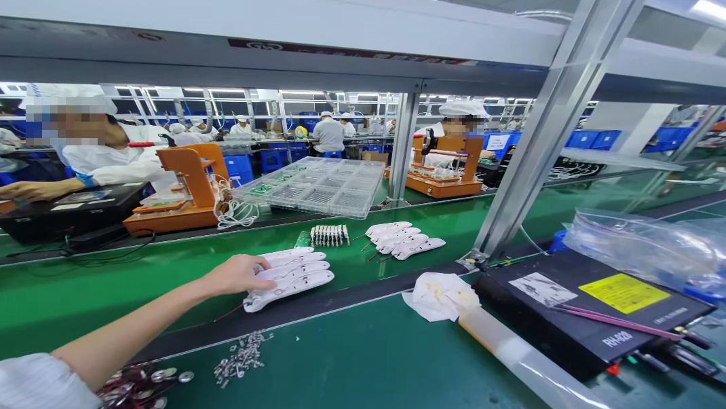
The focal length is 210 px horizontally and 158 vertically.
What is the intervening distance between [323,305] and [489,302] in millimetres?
268

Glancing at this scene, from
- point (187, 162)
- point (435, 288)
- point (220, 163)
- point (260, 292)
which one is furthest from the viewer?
point (220, 163)

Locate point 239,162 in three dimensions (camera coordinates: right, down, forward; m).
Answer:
(-1.677, -0.760, 2.639)

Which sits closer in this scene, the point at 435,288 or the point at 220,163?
the point at 435,288

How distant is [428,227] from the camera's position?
1.069m

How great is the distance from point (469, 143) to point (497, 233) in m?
0.521

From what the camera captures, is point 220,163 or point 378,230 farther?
point 220,163

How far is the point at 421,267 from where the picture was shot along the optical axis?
0.457m

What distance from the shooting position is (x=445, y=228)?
106.9 centimetres

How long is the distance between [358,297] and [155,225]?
56.2 cm

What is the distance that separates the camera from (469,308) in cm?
33.5

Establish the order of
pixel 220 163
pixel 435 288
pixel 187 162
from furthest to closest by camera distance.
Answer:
pixel 220 163 → pixel 187 162 → pixel 435 288

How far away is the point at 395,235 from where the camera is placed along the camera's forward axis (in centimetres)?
55.1

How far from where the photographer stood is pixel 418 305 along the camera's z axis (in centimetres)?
35.6

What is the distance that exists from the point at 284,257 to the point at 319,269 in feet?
0.281

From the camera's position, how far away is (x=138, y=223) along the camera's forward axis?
48.4 cm

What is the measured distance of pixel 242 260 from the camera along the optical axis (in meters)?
0.312

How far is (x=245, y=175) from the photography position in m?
2.579

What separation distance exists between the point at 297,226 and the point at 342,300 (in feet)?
1.539

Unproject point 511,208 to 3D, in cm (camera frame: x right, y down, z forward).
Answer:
(24.7, 0.7, 38.1)

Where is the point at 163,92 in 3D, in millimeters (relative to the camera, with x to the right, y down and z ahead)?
(-2658, -1978, 2429)

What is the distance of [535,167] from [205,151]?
3.234ft
